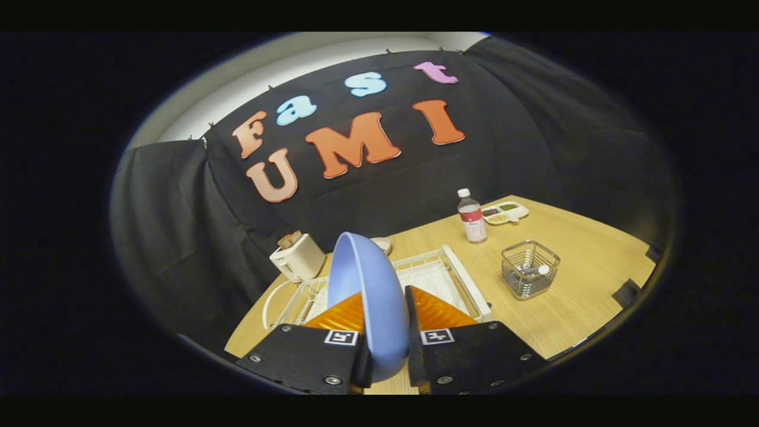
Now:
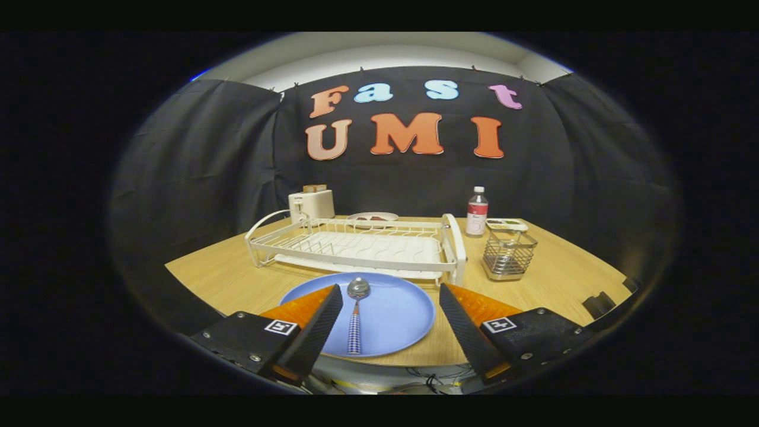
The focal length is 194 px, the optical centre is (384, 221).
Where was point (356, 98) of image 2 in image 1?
[278, 121]
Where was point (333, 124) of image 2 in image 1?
[270, 159]
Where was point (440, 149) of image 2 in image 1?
[396, 150]
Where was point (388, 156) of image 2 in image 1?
[345, 176]
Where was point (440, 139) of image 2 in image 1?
[391, 139]
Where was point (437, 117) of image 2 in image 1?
[376, 116]
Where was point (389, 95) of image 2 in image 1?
[312, 107]
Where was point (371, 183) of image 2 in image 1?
[341, 210]
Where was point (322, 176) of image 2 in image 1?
[291, 217]
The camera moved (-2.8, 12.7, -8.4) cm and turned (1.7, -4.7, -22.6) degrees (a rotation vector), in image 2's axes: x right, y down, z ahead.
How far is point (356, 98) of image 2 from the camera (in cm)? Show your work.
Same point in image 1: (278, 121)
Lens distortion: too large to triangulate
Estimated depth ~ 81.3 cm
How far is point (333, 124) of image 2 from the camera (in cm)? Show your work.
Same point in image 1: (270, 159)
Lens distortion: too large to triangulate
Estimated depth ~ 87.4 cm
